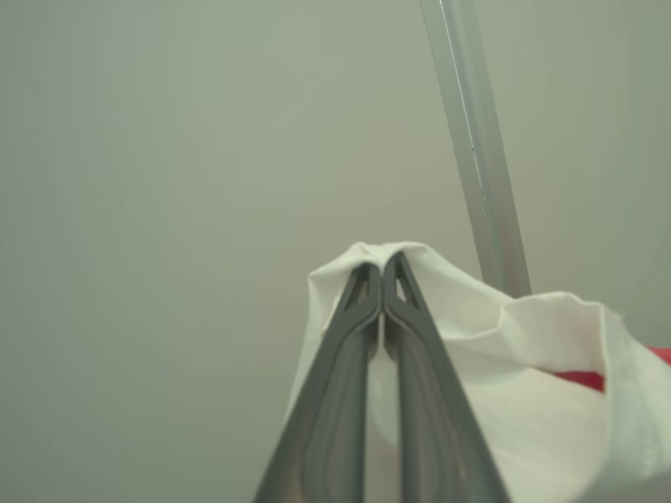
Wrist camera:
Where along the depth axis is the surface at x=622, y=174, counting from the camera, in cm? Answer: 46.8 centimeters
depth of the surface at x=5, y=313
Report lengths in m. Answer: 0.374 meters
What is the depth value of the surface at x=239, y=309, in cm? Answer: 39.7 centimeters
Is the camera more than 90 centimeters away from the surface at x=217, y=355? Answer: no
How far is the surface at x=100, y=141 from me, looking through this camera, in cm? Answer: 37.4 centimeters
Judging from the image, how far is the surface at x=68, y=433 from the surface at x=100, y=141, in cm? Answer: 32.4 centimeters
